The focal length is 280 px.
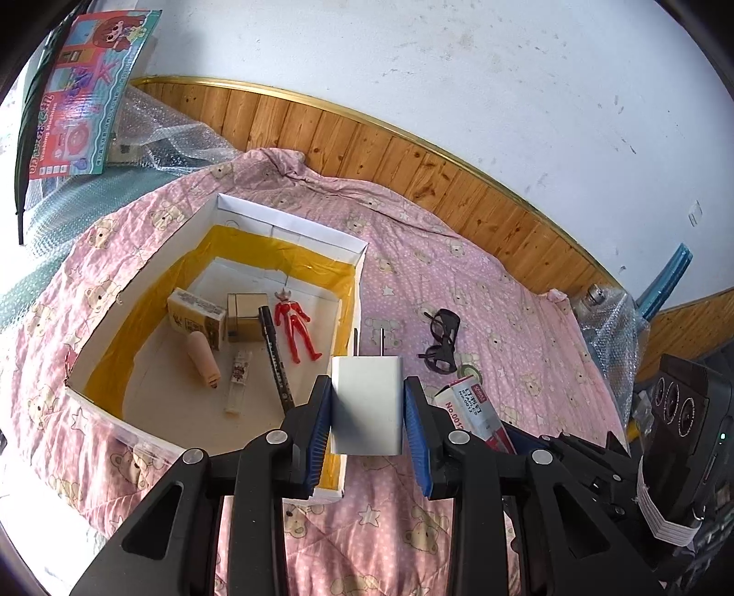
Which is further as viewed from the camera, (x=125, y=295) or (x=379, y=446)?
(x=125, y=295)

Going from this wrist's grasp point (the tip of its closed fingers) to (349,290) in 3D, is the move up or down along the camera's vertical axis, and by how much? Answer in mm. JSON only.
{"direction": "up", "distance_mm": 62}

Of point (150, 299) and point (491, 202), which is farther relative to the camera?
point (491, 202)

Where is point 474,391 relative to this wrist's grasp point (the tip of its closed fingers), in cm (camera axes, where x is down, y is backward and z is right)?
(1.5, -2.8, 6.6)

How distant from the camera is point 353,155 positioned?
63.4 cm

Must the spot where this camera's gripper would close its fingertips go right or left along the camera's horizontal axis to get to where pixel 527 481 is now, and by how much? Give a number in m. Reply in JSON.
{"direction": "right", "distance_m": 0.046}

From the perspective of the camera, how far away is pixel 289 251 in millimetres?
382

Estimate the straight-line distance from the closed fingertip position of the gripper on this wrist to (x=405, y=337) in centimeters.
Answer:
32.1

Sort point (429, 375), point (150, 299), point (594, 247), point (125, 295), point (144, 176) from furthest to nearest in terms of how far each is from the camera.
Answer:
point (594, 247), point (144, 176), point (429, 375), point (150, 299), point (125, 295)

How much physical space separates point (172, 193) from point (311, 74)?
1.410 ft

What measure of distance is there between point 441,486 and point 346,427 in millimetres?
52

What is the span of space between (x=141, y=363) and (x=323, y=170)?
62.4 cm

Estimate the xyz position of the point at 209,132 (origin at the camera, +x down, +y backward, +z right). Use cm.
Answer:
(-46.9, -54.5, -41.5)

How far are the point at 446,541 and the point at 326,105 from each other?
858 mm

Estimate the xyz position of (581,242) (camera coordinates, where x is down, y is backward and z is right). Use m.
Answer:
(-0.214, -0.682, 0.675)

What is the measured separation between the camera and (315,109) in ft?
1.823

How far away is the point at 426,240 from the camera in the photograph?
0.697 meters

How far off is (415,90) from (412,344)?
1.880 feet

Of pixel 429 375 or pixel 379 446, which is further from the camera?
pixel 429 375

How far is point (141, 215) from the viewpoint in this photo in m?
0.353

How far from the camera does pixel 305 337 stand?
0.371m

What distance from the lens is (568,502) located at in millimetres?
46

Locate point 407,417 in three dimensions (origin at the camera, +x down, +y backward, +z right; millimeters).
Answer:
(44, -108, 16)

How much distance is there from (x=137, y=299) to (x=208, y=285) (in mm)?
162

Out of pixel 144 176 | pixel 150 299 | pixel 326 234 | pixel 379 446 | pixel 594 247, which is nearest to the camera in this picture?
pixel 379 446

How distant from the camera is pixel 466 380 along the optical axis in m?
0.161

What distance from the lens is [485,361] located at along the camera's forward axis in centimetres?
49.5
